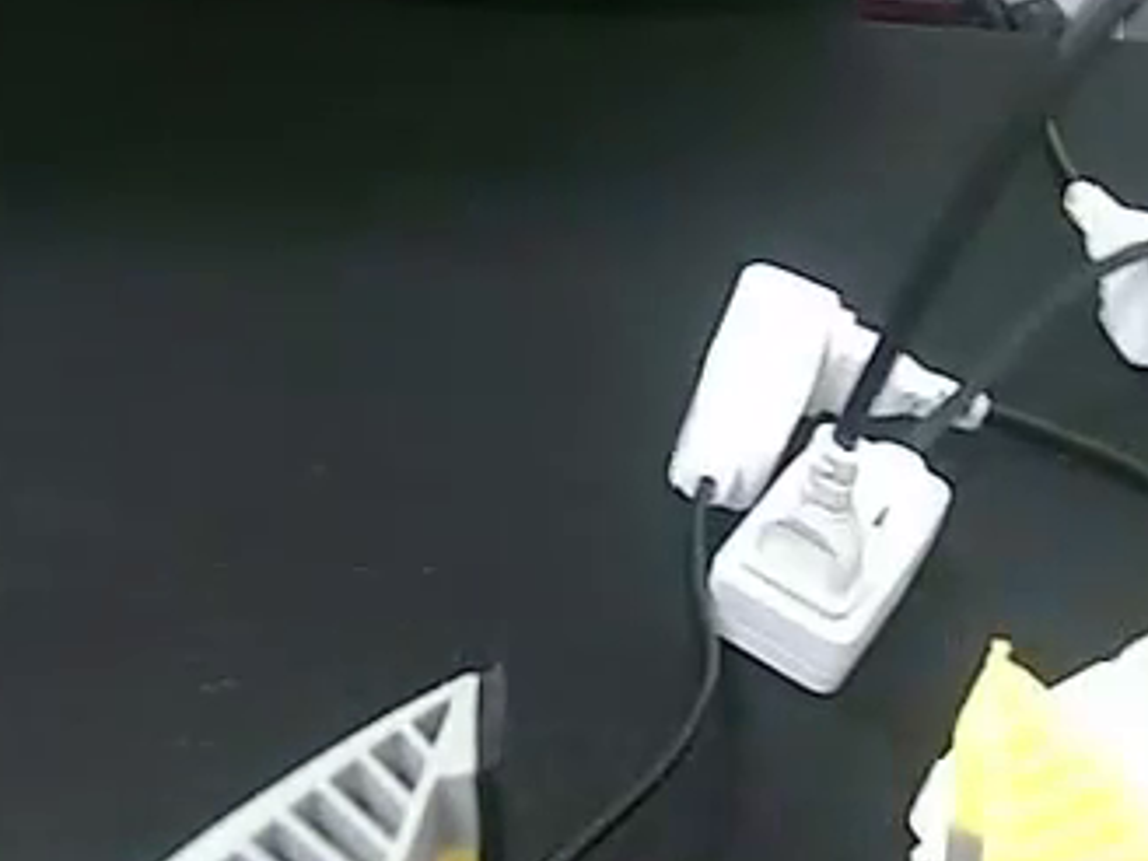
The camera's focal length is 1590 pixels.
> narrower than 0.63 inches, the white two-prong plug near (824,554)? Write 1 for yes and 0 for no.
0
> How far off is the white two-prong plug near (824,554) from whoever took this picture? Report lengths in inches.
11.0
